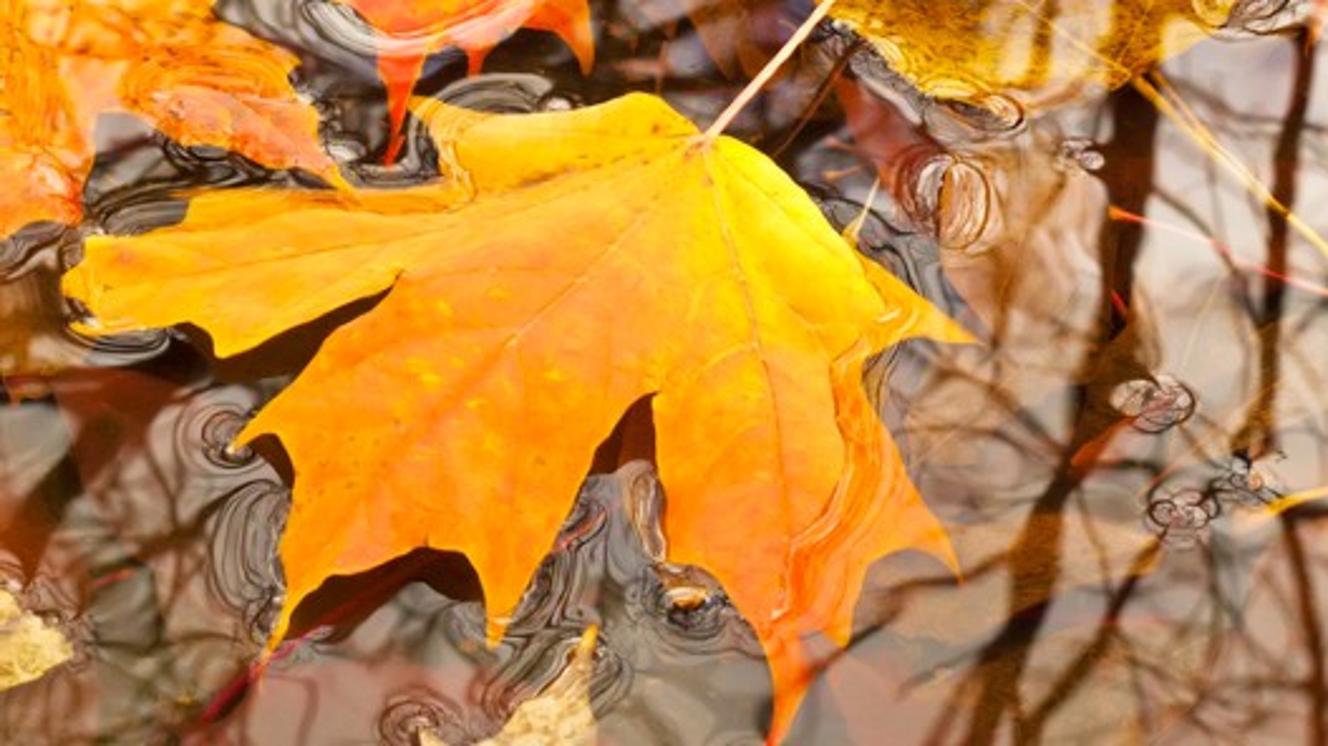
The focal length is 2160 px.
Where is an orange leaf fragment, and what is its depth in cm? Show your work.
Pixel: (563, 354)
Opposite edges: (71, 270), (888, 437)
Apparent size = √((888 - 71)² + (437 - 270)²) = 834 px
Actual size ≈ 10.1 cm
Depth = focal length · actual size / apparent size = 2160 · 10.1 / 834 = 26.2 cm
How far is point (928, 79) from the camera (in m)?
0.301
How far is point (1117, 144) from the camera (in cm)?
29.9
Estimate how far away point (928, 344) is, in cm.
28.4
